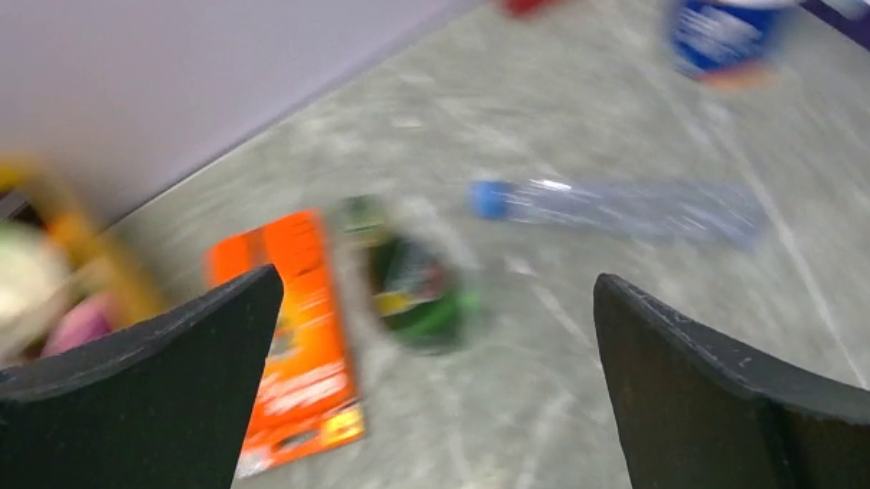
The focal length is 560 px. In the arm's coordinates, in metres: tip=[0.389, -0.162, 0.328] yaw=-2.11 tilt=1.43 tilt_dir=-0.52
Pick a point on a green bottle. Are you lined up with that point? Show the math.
Green bottle: at (419, 301)
Spot straight below the gripper: (515, 458)
Error right in the image ≈ -0.051 m
Error up in the image ≈ 0.078 m
Image right, in the arm's axes = (cos(yaw), sin(yaw)) = (cos(-2.11), sin(-2.11)) = (-0.513, -0.858)
Image up, in the arm's axes = (-sin(yaw), cos(yaw)) = (0.858, -0.513)
Move = error right × image right + error up × image up = -0.051 × (-0.513, -0.858) + 0.078 × (0.858, -0.513) = (0.093, 0.004) m
Goal = tip + move = (0.389, -0.162) + (0.093, 0.004) = (0.482, -0.158) m
Distance to move = √(0.093² + 0.004²) = 0.093 m
Lined up (within 0.02 m)? 0.093 ≥ 0.02, so no
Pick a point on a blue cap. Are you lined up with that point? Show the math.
Blue cap: at (485, 194)
Spot straight below the gripper: (515, 458)
Error right in the image ≈ -0.015 m
Error up in the image ≈ 0.203 m
Image right, in the arm's axes = (cos(yaw), sin(yaw)) = (cos(-2.11), sin(-2.11)) = (-0.513, -0.858)
Image up, in the arm's axes = (-sin(yaw), cos(yaw)) = (0.858, -0.513)
Move = error right × image right + error up × image up = -0.015 × (-0.513, -0.858) + 0.203 × (0.858, -0.513) = (0.182, -0.091) m
Goal = tip + move = (0.389, -0.162) + (0.182, -0.091) = (0.571, -0.253) m
Distance to move = √(0.182² + (-0.091)²) = 0.203 m
Lined up (within 0.02 m)? 0.203 ≥ 0.02, so no
